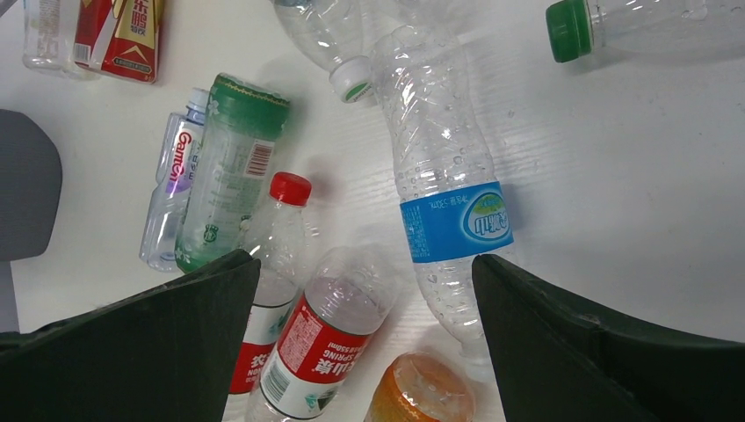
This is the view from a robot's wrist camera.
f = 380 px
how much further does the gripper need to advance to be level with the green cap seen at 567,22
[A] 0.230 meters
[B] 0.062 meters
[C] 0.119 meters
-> C
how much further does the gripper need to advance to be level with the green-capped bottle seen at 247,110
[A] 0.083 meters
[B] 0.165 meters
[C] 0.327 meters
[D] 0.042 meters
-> B
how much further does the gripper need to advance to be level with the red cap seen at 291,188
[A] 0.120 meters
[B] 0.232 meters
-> A
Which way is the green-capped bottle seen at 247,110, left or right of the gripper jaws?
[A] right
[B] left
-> B
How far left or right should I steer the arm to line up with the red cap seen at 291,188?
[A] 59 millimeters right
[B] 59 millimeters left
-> B
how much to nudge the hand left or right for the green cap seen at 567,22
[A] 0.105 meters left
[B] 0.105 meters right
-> B
